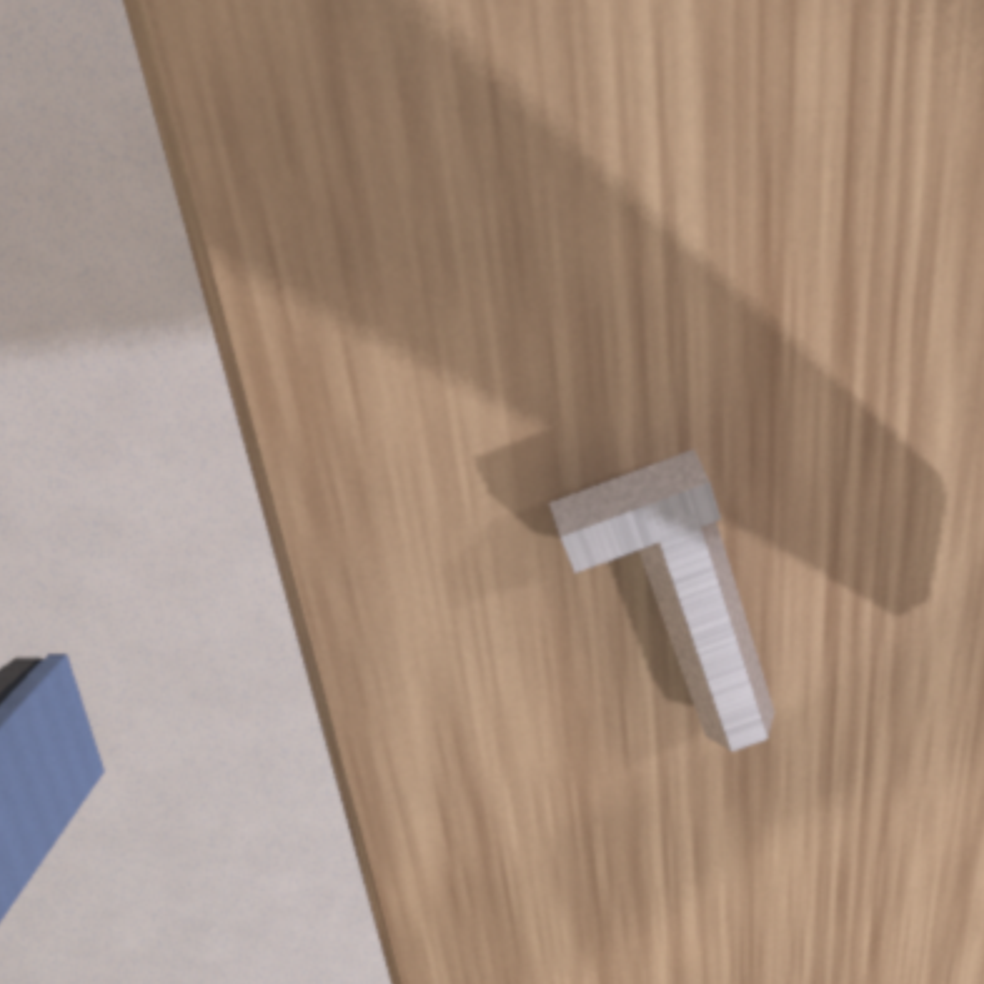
> What left-right and up-down translation of the end effector aligns it with the point at (900,311), leaving depth alone in cm? Count right and up as positive.
3, 4
> teleop check: sideways distance from claw to the hex key seen at (682,582) in cm? Use signs: + is right.
1
> The point at (900,311) — how far ahead of the fingertips along the approach axis in cm?
1
> How close are the fingertips to the point at (454,78), distance-wise in cm?
6
> Tell me the end-effector-frame translation to the point at (664,642). [cm] Use signs: + is right and up and forward.
1, 0, 1
> To point directly at the hex key seen at (682,582), which way does the arm need to shift in the wrist camera view, upward or downward?
up
> Estimate depth: the hex key seen at (682,582). [cm]
9
